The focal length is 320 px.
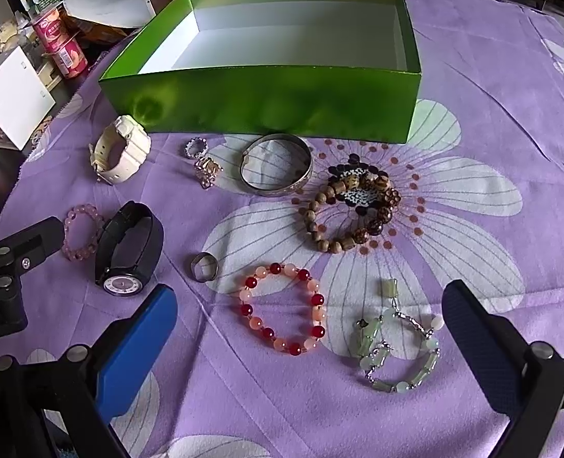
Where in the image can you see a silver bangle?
[276, 165]

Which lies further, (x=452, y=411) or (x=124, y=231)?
(x=124, y=231)

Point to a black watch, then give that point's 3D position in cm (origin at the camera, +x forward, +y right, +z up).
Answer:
[129, 249], at (23.5, -12.3, -1.9)

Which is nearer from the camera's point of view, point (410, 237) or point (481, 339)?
point (481, 339)

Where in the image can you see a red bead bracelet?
(283, 309)

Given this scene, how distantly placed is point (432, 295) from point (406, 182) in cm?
9.0

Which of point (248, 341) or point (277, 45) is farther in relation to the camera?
point (277, 45)

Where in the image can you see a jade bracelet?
(398, 349)

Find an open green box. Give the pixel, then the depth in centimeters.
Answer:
(265,107), 23.5 centimeters

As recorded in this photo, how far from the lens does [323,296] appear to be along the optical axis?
0.655 ft

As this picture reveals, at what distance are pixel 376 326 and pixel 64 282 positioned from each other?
0.25m

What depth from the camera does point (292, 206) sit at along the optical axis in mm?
231

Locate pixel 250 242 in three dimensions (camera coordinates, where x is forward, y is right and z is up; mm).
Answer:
(223, -22, -10)

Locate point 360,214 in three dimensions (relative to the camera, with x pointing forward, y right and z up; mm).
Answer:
(221, 56, 10)

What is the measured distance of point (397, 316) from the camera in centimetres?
18.4

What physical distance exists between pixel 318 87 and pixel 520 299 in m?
0.21

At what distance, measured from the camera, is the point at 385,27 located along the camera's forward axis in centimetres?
31.9

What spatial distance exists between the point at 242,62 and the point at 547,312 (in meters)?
0.38

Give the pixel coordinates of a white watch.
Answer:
(120, 151)

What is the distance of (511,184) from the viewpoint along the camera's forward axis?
0.694ft

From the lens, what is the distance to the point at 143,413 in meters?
0.17

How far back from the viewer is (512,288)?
6.92 inches

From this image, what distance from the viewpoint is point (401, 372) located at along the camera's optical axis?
0.556 ft
